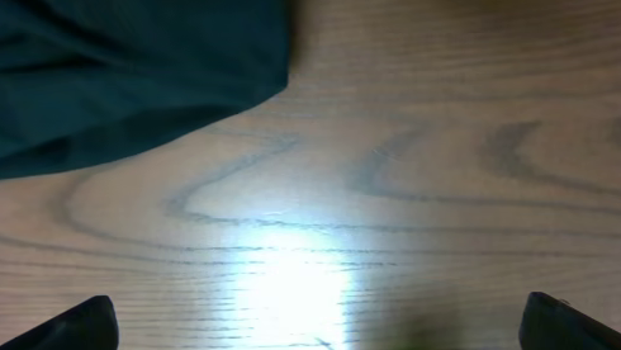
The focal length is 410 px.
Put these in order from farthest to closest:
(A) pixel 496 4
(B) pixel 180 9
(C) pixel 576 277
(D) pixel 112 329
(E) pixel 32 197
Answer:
(E) pixel 32 197 > (C) pixel 576 277 > (A) pixel 496 4 > (B) pixel 180 9 > (D) pixel 112 329

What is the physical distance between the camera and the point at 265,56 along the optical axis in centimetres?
23.5

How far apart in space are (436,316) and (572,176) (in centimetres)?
13.6

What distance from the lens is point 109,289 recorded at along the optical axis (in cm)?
32.9

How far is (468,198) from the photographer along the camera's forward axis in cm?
28.4

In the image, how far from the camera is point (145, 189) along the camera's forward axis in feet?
1.018

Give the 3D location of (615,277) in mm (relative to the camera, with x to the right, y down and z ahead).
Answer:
(213, 71, 281)

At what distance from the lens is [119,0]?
0.240 metres

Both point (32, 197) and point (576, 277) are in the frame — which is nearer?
point (576, 277)

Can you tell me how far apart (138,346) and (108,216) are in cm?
11.1

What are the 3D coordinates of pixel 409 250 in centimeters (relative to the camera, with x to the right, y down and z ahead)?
(7.2, 5.4, 29.5)

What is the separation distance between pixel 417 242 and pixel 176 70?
7.79 inches

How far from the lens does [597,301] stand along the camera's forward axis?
28.6 cm

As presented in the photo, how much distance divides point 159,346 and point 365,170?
0.220m

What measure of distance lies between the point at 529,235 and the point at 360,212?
0.118m

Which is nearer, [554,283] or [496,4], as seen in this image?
[496,4]

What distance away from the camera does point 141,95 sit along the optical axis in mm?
265

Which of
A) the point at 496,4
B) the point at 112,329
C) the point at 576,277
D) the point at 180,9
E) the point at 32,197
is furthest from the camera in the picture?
the point at 32,197

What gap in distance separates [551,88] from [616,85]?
0.131 feet

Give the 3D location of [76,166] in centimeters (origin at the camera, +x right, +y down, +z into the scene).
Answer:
(-17.2, -0.6, 30.3)

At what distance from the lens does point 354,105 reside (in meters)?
0.282

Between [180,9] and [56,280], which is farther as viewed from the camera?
[56,280]

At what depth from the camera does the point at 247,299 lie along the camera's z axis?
316mm
